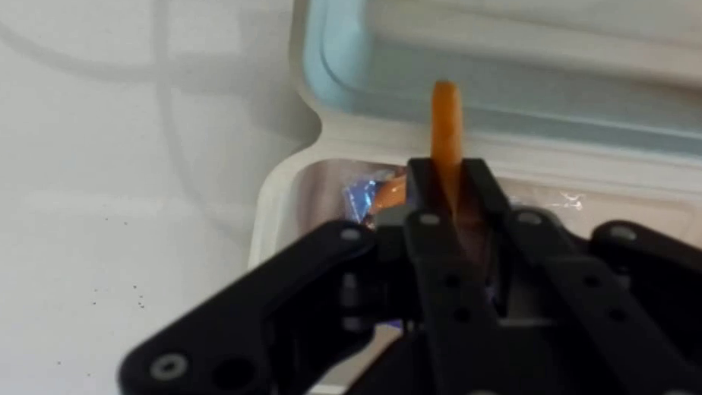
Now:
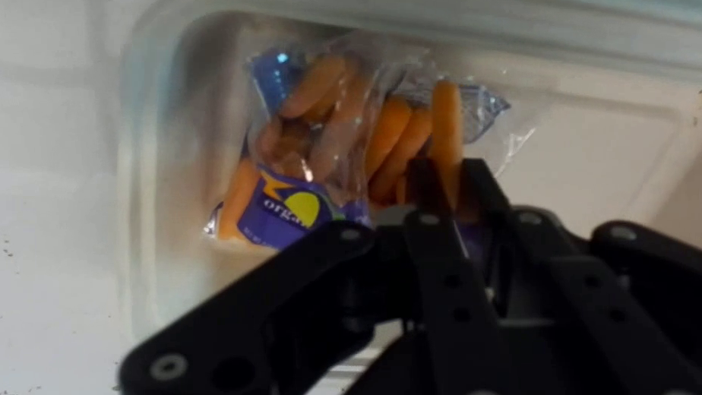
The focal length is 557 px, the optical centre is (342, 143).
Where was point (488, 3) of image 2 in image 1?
[528, 154]
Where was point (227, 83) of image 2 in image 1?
[321, 186]
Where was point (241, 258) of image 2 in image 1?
hidden
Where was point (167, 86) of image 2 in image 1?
[286, 205]
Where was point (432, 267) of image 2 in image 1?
on the gripper
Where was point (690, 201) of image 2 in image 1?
out of view
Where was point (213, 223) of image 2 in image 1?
hidden
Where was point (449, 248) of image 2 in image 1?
on the gripper
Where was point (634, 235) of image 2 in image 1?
on the gripper
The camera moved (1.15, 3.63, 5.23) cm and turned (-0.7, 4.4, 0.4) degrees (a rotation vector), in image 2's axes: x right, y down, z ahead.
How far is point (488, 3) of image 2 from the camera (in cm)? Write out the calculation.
Same point in image 1: (528, 154)
Lens distortion: small
Without the rotation = (528, 154) rotated by (0.7, -4.4, -0.4) degrees = (482, 146)
Shift in y = 146 − 3 = 143 px
Pixels from centre = 146 − 143 = 3 px
Depth = (focal length × move down − pixels from centre × move ahead) / shift = (557 × 3.63 − 3 × 5.23) / 143 = (2021.91 − 15.69) / 143 = 2006.22 / 143 = 14.0 cm
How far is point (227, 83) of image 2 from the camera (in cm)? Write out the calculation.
Same point in image 1: (321, 186)
Lens distortion: small
Without the rotation = (321, 186) rotated by (0.7, -4.4, -0.4) degrees = (278, 180)
Shift in y = 180 − 83 = 97 px
Pixels from centre = 180 − 143 = 37 px
Depth = (focal length × move down − pixels from centre × move ahead) / shift = (557 × 3.63 − 37 × 5.23) / 97 = (2021.91 − 193.51) / 97 = 1828.4 / 97 = 18.8 cm
